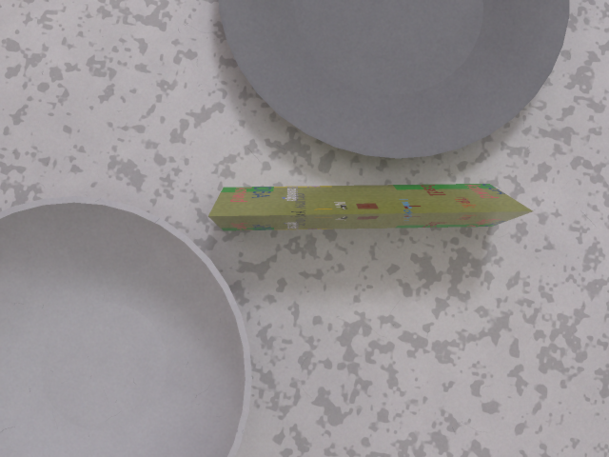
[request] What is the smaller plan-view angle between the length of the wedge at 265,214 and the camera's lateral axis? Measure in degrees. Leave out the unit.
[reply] 1
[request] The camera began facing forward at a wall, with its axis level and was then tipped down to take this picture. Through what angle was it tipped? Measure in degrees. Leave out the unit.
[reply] 83
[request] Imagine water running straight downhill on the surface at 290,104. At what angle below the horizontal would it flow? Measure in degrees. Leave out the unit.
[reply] 27
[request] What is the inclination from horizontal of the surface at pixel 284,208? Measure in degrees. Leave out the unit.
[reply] 65
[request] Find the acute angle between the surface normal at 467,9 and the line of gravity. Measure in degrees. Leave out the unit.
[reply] 0
